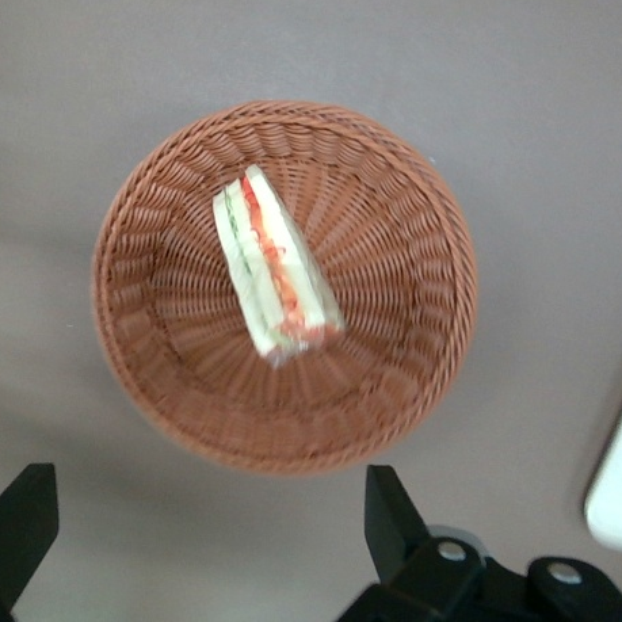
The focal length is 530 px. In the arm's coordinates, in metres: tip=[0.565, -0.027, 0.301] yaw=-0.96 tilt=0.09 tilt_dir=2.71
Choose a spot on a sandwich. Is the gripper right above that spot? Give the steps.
Sandwich: pixel (275, 277)
Where the gripper would land: (256, 326)
Error right in the image ≈ 0.012 m
Error up in the image ≈ 0.029 m
Image right, in the arm's axes = (cos(yaw), sin(yaw)) = (cos(-0.96), sin(-0.96)) = (0.574, -0.819)
Image up, in the arm's axes = (-sin(yaw), cos(yaw)) = (0.819, 0.574)
Move = error right × image right + error up × image up = 0.012 × (0.574, -0.819) + 0.029 × (0.819, 0.574) = (0.031, 0.007) m
New position = tip + move = (0.565, -0.027) + (0.031, 0.007) = (0.596, -0.020) m
Length of the move = √(0.031² + 0.007²) = 0.032 m
Lined up (within 0.02 m)? 0.032 ≥ 0.02, so no
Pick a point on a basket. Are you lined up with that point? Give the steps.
Basket: pixel (141, 365)
Where the gripper would land: (256, 326)
Error right in the image ≈ -0.103 m
Error up in the image ≈ -0.057 m
Image right, in the arm's axes = (cos(yaw), sin(yaw)) = (cos(-0.96), sin(-0.96)) = (0.574, -0.819)
Image up, in the arm's axes = (-sin(yaw), cos(yaw)) = (0.819, 0.574)
Move = error right × image right + error up × image up = -0.103 × (0.574, -0.819) + (-0.057) × (0.819, 0.574) = (-0.106, 0.052) m
New position = tip + move = (0.565, -0.027) + (-0.106, 0.052) = (0.459, 0.025) m
Length of the move = √((-0.106)² + 0.052²) = 0.118 m
Lined up (within 0.02 m)? 0.118 ≥ 0.02, so no
